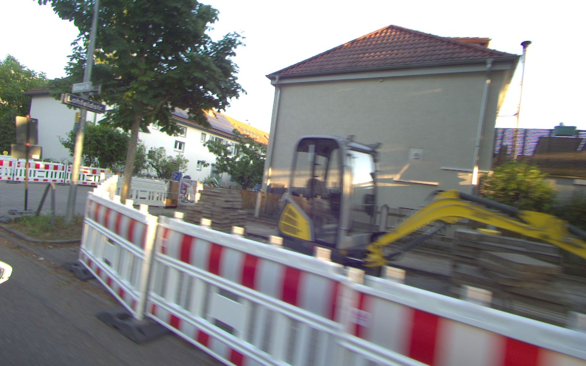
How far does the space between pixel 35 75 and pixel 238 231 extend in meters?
29.5

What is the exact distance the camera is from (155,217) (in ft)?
30.4

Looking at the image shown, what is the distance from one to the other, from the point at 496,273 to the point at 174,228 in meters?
6.80

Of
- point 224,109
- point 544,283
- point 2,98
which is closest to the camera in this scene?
point 544,283

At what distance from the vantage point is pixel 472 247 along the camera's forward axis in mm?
4444

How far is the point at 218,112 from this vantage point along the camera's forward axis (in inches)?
348

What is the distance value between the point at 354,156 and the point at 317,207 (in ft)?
3.10

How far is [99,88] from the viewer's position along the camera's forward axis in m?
7.99

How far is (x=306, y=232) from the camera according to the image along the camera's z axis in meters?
4.75

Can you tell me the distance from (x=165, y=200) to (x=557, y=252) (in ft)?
40.6

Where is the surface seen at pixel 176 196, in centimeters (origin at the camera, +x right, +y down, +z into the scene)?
(-542, 22, 1388)

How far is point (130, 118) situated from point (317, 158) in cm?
524

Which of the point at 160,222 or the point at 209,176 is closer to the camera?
the point at 160,222

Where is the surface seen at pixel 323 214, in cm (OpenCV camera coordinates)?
(46, 35, 466)

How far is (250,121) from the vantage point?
4270 centimetres

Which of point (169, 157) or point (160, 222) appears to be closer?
point (160, 222)

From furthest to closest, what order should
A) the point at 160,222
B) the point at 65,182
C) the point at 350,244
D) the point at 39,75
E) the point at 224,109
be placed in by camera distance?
the point at 39,75
the point at 65,182
the point at 224,109
the point at 160,222
the point at 350,244

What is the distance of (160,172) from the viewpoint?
2141 cm

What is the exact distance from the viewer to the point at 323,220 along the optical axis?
4780mm

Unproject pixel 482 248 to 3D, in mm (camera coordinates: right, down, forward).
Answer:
(2732, 796, 4370)

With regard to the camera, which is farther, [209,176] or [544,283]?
[209,176]

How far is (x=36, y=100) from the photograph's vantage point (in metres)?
24.0

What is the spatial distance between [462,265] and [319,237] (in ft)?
7.22
